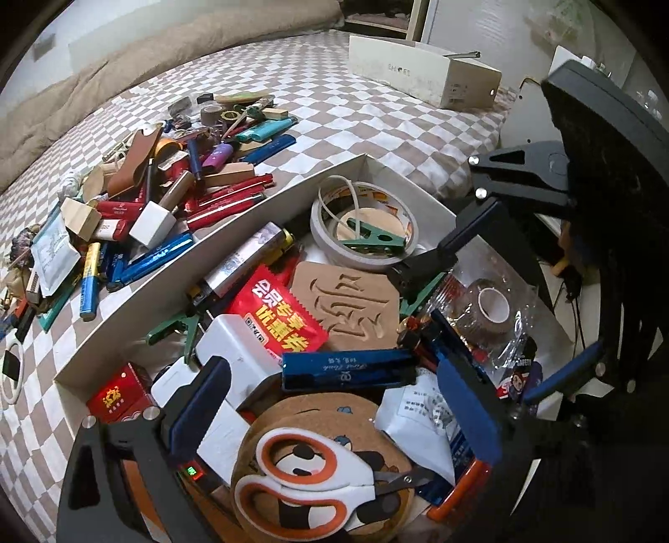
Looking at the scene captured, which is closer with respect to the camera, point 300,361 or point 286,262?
point 300,361

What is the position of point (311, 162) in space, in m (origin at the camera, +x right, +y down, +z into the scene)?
(-0.023, -0.138, 0.262)

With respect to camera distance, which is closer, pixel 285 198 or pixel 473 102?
pixel 285 198

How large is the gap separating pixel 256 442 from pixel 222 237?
125 millimetres

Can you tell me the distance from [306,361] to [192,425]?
0.244ft

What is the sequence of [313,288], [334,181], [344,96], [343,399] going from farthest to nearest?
[344,96], [334,181], [313,288], [343,399]

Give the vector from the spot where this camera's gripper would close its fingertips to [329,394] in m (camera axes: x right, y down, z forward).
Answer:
(-0.001, 0.024, 0.001)

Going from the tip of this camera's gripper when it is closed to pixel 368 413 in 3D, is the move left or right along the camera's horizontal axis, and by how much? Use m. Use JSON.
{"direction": "right", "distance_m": 0.020}

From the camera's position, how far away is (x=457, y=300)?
6.88 inches

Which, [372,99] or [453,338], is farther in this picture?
[372,99]

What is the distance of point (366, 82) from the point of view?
0.45 metres

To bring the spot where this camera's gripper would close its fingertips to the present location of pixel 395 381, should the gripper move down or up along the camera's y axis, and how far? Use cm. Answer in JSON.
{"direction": "down", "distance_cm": 2.1}

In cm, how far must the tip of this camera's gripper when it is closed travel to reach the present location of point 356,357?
1.9

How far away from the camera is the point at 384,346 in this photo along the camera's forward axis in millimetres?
158

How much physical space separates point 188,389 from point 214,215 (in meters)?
0.18

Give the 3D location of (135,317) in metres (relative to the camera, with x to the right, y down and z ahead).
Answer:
(-0.126, 0.020, 0.128)

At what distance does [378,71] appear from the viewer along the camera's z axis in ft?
1.42

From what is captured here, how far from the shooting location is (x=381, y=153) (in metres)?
0.28

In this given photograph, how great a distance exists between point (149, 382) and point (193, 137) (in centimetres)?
28.8

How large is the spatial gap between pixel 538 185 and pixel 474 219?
0.06m

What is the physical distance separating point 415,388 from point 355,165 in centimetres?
18.7

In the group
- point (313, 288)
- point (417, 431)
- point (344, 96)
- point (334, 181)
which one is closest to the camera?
point (417, 431)

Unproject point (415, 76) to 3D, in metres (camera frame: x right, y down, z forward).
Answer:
(0.171, -0.429, 0.371)

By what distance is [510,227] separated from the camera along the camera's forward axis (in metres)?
0.23

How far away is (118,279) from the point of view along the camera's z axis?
177mm

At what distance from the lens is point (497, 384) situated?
15.3 centimetres

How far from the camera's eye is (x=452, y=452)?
12.3 cm
